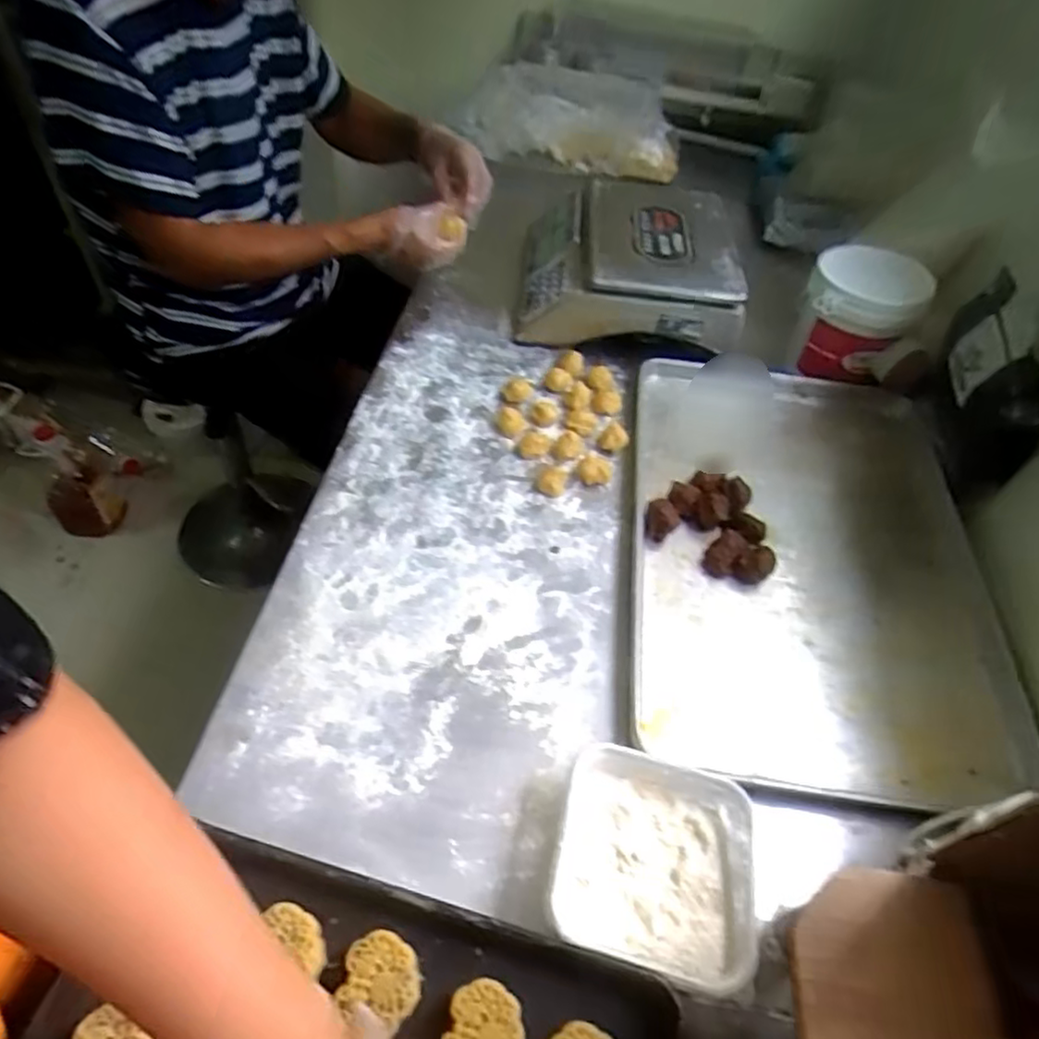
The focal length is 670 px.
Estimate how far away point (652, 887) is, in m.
0.519
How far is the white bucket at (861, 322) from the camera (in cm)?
97.1
